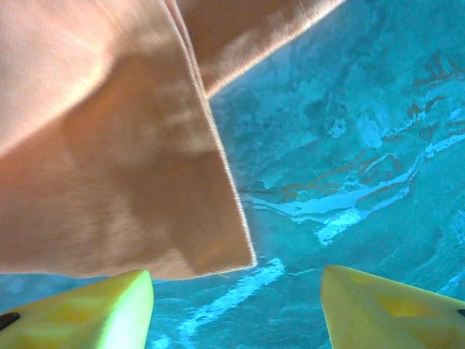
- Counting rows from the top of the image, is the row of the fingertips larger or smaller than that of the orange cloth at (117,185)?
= larger
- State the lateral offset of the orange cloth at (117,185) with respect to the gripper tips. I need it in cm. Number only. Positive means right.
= -5.8
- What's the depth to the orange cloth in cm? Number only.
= 14.0
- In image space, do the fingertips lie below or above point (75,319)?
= above
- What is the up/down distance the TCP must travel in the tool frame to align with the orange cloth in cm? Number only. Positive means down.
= -0.8
